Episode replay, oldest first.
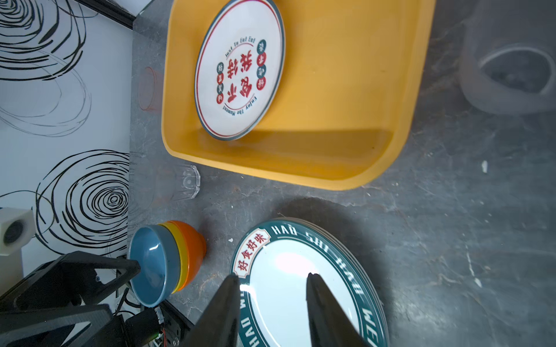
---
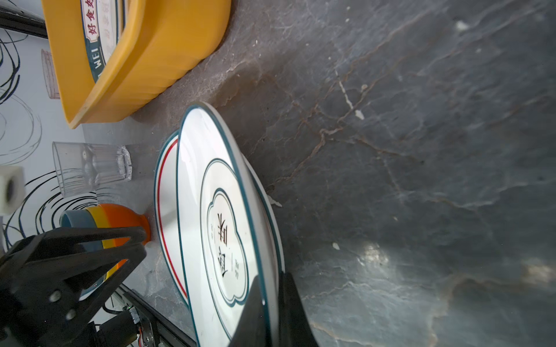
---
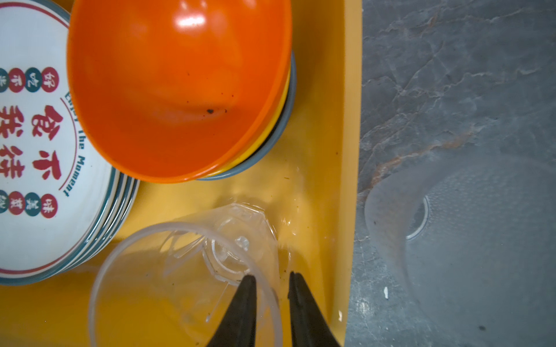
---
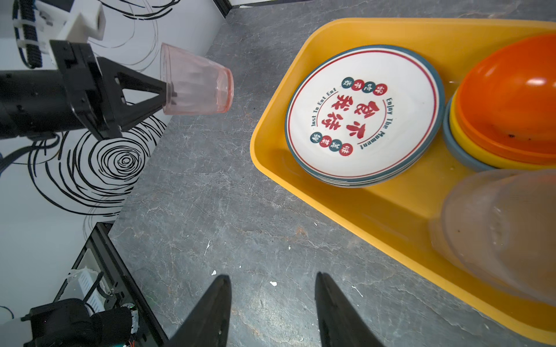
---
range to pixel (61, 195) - 49 cm
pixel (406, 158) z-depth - 22 cm
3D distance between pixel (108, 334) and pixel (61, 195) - 36 cm
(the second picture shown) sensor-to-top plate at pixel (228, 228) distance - 14 cm
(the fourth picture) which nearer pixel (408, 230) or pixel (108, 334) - Pixel (408, 230)
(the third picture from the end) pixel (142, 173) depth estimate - 33 cm
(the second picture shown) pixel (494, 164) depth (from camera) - 8 cm
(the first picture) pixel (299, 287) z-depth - 25 cm
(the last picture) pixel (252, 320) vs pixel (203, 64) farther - Pixel (252, 320)
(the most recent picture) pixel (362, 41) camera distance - 29 cm
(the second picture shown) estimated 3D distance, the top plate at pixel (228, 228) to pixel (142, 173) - 27 cm
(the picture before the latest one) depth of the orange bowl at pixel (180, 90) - 12 cm
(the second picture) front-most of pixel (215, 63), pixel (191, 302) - Pixel (215, 63)
